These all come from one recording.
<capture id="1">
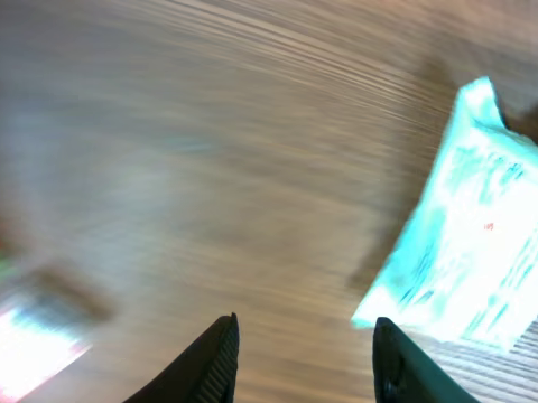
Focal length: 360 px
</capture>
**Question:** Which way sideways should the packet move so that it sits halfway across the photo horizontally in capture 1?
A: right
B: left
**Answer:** B

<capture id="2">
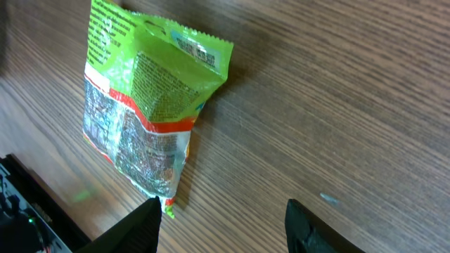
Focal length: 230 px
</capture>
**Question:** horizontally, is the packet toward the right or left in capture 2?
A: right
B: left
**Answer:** B

